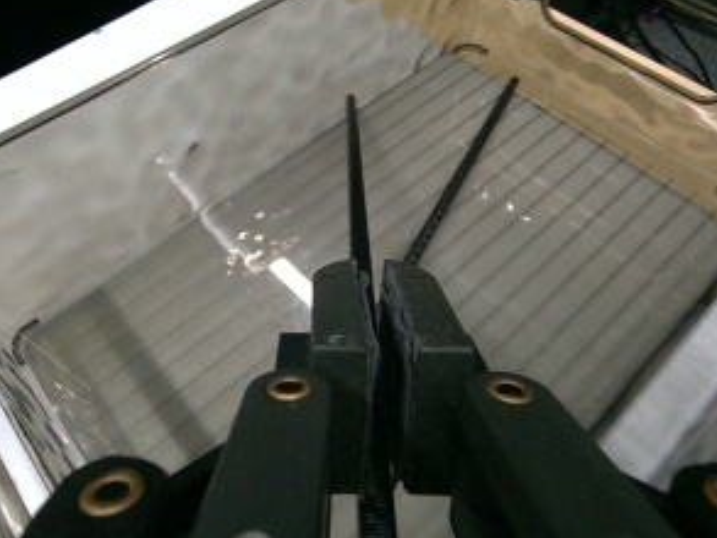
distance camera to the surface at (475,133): 9.5 in
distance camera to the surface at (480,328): 7.6 in
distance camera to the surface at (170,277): 7.9 in
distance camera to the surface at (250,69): 7.4 in
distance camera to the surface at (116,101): 6.2 in
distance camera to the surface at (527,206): 8.7 in
